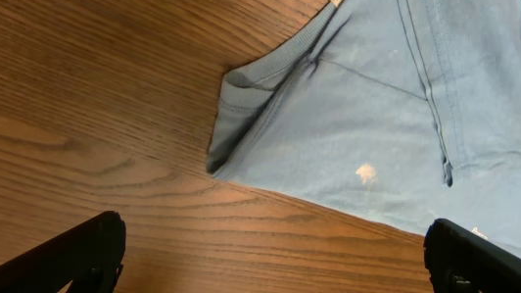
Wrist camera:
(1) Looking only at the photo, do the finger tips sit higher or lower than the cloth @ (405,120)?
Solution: lower
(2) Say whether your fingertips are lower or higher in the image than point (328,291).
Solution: higher
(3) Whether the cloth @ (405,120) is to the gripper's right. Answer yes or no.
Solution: yes
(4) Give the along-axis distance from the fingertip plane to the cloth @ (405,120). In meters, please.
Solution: 0.128
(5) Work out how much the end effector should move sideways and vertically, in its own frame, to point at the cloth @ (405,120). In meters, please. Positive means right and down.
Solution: (0.090, 0.027)
